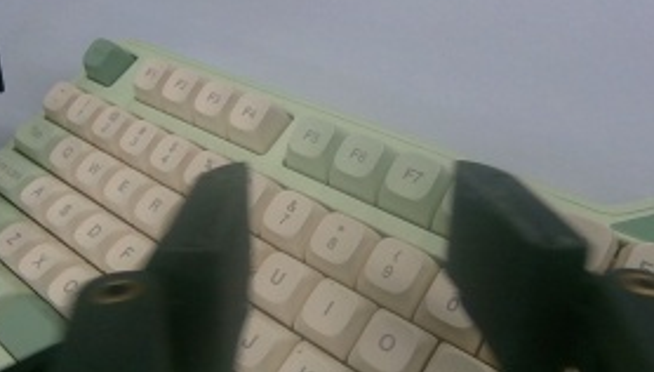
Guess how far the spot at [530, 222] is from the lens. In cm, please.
About 8.3 centimetres.

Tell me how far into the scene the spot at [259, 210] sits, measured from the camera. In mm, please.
Somewhere near 162 millimetres.

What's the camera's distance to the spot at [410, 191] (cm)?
Roughly 15.0 centimetres from the viewpoint.

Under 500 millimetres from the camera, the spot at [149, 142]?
Yes

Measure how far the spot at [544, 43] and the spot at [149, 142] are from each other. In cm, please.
Close to 17.4 centimetres.

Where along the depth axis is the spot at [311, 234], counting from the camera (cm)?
The depth is 15.5 centimetres.

